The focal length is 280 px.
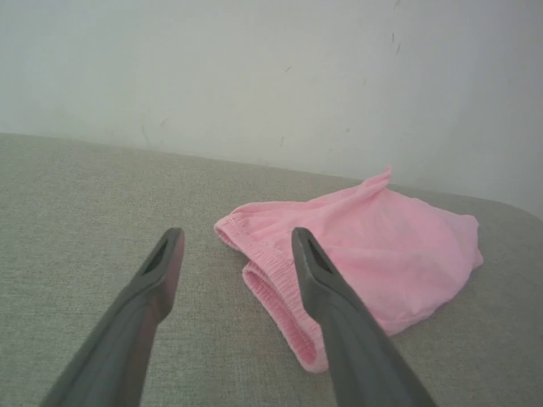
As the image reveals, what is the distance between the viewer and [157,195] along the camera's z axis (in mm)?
282

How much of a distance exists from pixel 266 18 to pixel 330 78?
0.150 meters

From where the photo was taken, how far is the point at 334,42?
0.467 m

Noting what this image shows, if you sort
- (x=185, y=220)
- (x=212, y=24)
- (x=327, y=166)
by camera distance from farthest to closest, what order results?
1. (x=327, y=166)
2. (x=212, y=24)
3. (x=185, y=220)

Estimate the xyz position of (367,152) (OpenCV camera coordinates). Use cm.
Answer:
(20.2, -10.7, 60.0)

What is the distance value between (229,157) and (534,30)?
24.34 inches

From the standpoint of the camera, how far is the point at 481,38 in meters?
0.504

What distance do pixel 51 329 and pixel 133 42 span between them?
0.432 metres

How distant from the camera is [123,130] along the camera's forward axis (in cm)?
49.3

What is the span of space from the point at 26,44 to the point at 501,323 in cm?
69.6

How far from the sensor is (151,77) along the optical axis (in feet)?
1.476

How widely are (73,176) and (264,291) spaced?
0.812 feet

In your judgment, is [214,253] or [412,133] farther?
[412,133]

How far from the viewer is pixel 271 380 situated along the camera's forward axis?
6.60 inches

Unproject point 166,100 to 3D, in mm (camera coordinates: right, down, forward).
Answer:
(-187, -183, 475)

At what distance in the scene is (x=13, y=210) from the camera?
23.1 centimetres

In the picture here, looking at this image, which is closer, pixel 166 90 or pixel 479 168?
pixel 166 90

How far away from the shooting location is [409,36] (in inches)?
19.03

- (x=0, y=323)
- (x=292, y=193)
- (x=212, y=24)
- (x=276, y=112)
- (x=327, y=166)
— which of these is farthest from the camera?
(x=327, y=166)

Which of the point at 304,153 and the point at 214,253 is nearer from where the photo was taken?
the point at 214,253

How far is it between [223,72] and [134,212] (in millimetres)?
319

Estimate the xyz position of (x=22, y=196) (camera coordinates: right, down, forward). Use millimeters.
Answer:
(-242, -6, 246)

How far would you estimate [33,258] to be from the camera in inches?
7.68
